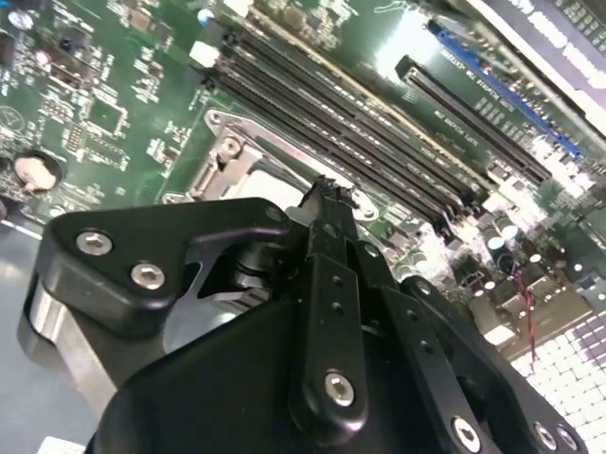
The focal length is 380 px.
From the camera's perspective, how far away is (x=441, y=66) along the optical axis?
0.523 ft

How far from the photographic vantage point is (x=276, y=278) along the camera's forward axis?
113mm

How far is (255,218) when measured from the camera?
104 mm

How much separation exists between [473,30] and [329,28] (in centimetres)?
7.5

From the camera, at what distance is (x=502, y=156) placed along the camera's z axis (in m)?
0.173

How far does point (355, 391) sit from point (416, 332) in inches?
1.10

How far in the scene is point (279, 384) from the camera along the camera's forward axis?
66 millimetres

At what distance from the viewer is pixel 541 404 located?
85 millimetres

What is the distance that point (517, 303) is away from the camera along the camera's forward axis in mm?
219

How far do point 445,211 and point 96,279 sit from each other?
17.4cm

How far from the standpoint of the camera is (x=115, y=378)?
6.2 centimetres

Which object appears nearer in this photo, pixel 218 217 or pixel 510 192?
pixel 218 217

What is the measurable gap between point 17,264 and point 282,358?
0.653 feet

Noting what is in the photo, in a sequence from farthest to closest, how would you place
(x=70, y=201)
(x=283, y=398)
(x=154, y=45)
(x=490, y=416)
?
1. (x=70, y=201)
2. (x=154, y=45)
3. (x=490, y=416)
4. (x=283, y=398)

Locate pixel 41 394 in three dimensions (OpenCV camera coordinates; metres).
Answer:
(-0.209, 0.137, 0.299)

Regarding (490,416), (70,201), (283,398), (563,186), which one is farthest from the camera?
(70,201)

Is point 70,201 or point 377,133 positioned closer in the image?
point 377,133

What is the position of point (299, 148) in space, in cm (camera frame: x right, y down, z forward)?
(-0.1, -3.7, 18.3)

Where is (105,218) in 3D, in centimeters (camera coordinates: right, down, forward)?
(-4.0, -0.2, 7.7)

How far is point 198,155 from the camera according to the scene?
19.0cm

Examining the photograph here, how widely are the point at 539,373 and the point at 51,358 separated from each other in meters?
0.228

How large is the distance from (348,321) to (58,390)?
1.077ft

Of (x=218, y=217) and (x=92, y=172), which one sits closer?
(x=218, y=217)
